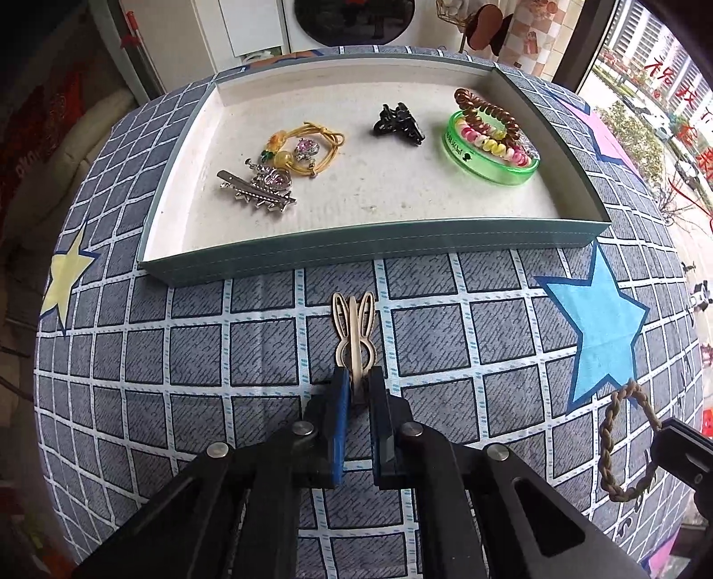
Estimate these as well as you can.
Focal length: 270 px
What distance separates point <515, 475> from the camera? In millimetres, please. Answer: 55 millimetres
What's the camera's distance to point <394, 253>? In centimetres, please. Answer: 14.2 centimetres
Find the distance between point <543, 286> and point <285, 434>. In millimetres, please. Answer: 162 millimetres
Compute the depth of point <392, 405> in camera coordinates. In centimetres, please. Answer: 9.6 centimetres
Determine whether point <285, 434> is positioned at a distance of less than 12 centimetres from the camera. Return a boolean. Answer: True
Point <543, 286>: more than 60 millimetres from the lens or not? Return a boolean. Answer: True
